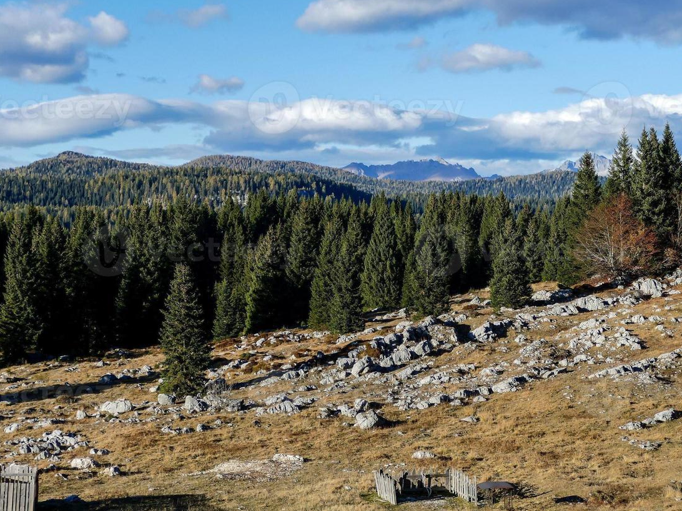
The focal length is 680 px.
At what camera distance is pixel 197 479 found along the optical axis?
33.6 m

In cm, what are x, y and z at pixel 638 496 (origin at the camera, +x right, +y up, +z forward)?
(1176, -955, 2696)

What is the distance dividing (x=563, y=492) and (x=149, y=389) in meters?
39.8

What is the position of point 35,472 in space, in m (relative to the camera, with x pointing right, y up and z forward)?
(-11.63, -8.25, 25.15)

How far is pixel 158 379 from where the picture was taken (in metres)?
61.5

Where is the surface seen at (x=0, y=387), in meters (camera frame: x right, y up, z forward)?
(-30.76, -11.96, 59.73)

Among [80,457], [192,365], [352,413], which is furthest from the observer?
[192,365]

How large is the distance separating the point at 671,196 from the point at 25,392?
2856 inches

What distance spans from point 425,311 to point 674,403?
39.6 m

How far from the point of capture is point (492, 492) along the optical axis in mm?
27748

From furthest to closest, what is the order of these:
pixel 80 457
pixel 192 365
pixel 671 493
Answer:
pixel 192 365
pixel 80 457
pixel 671 493

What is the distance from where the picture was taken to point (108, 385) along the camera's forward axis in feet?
201

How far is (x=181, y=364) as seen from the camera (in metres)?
53.8

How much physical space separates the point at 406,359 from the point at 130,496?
31515 millimetres

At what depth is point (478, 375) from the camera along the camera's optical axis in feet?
168

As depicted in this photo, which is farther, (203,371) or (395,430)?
(203,371)

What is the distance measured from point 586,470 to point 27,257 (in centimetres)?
5876

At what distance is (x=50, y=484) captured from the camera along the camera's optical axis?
32707mm

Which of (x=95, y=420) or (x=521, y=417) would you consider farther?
(x=95, y=420)

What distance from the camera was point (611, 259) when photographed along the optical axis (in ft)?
255

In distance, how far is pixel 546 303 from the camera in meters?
73.3

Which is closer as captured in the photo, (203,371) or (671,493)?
(671,493)

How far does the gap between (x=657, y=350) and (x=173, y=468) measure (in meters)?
34.9
